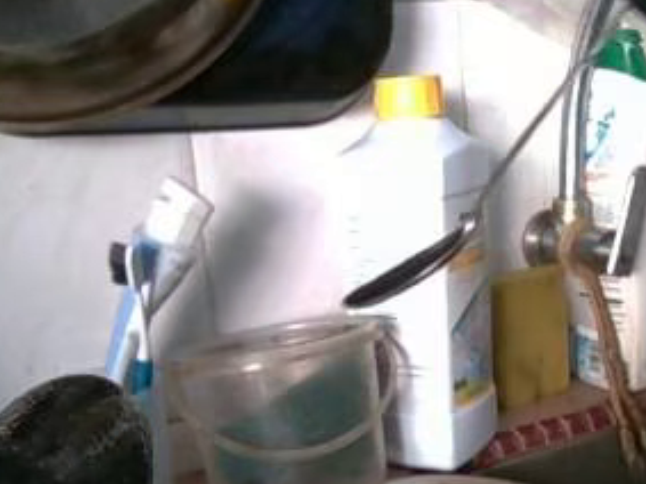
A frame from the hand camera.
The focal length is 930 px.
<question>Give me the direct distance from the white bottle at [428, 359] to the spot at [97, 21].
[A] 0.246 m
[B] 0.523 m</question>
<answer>A</answer>
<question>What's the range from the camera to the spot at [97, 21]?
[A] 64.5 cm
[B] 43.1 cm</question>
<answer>B</answer>
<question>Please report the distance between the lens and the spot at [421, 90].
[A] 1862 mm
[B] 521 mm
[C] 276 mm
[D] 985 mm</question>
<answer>B</answer>
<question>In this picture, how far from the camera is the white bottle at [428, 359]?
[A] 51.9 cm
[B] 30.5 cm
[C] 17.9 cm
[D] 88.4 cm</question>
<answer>A</answer>
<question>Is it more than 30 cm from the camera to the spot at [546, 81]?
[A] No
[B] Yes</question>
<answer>B</answer>
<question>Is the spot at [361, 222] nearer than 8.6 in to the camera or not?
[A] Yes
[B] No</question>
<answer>B</answer>
